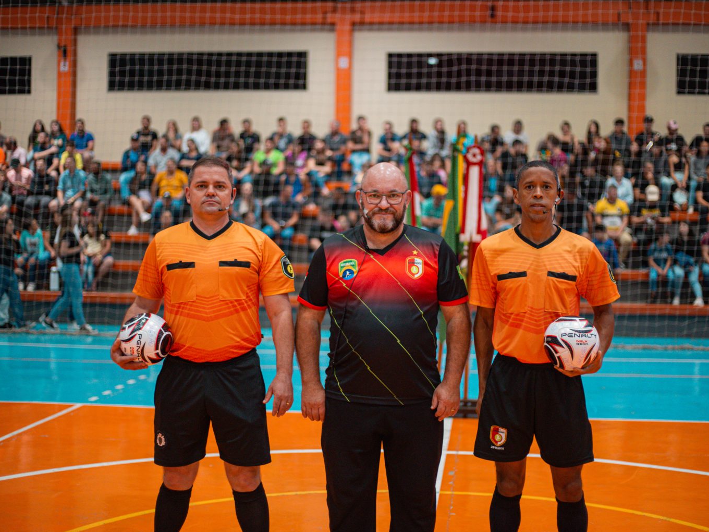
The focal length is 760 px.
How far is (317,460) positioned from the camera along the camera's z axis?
6.59 metres

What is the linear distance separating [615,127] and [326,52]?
795cm

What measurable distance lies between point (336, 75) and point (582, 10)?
21.3ft

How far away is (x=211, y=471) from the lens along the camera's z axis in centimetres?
630

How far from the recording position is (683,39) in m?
18.9

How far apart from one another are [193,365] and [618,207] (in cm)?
1290

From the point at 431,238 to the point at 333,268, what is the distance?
534 millimetres

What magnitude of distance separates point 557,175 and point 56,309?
38.6 feet

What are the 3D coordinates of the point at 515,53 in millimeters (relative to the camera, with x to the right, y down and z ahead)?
(4196, -5524, 19608)

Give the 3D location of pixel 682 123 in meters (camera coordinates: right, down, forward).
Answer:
(8.46, -3.68, 19.42)

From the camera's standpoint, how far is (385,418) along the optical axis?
148 inches

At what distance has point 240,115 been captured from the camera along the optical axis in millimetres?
20648

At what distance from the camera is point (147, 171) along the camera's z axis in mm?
17652

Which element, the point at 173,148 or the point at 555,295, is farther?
the point at 173,148

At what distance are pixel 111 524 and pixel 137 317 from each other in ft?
5.80

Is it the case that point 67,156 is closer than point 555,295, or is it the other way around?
point 555,295

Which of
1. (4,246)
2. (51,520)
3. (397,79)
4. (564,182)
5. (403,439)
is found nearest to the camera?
(403,439)

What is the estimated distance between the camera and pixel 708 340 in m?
13.9

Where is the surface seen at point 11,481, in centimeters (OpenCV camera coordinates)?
(-268, 169, 594)

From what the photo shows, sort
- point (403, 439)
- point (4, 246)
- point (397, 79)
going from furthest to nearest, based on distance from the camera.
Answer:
point (397, 79) → point (4, 246) → point (403, 439)

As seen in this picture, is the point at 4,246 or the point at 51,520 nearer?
the point at 51,520

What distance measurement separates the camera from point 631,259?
15536mm

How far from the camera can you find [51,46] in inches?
813
